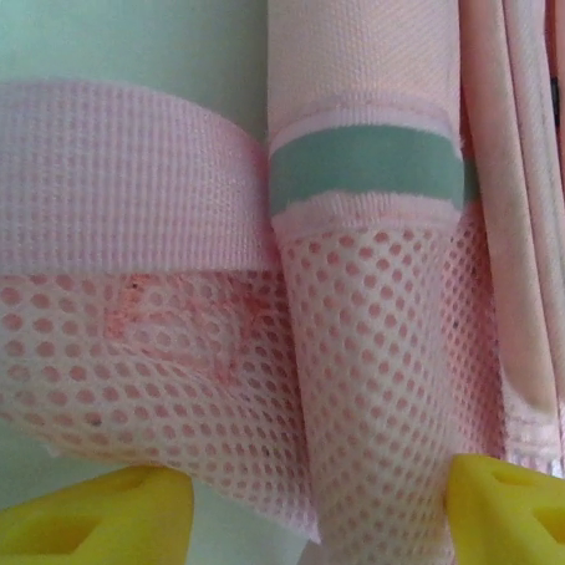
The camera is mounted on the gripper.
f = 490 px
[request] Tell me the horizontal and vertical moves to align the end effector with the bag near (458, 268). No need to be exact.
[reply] Right by 0.03 m, up by 0.03 m
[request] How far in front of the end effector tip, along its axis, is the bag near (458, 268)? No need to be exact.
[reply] 0.03 m
